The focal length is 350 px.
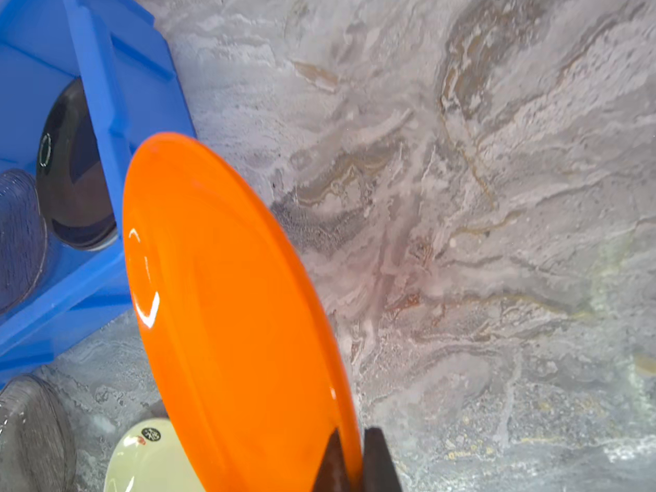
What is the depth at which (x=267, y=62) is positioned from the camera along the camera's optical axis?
0.982ft

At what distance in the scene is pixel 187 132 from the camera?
318 mm

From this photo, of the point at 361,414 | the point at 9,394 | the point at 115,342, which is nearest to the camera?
the point at 361,414

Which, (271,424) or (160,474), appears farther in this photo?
(160,474)

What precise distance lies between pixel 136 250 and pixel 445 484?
216mm

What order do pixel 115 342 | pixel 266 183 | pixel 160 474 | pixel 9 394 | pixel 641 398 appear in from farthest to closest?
pixel 9 394 → pixel 115 342 → pixel 160 474 → pixel 266 183 → pixel 641 398

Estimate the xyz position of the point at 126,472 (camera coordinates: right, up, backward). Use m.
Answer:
(-0.180, -0.191, -0.326)

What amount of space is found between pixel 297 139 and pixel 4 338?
250 mm

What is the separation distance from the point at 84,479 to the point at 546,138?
1.642ft

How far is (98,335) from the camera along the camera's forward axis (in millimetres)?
376

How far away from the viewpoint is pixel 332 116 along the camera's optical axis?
0.881 ft

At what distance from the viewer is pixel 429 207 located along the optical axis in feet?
0.758

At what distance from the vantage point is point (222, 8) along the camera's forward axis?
12.88 inches

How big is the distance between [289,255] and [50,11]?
36.6 centimetres

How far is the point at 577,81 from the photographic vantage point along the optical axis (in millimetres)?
197

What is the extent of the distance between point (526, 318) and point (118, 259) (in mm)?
244

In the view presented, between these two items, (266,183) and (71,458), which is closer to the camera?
(266,183)

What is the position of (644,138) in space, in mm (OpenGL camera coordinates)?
(173, 55, -181)

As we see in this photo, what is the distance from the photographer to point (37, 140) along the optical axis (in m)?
0.415

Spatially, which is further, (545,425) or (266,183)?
(266,183)

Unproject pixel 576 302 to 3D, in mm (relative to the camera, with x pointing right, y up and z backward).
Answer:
(141, -30, -189)

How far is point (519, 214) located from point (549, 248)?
25 millimetres

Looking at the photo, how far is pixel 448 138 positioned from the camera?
0.229m
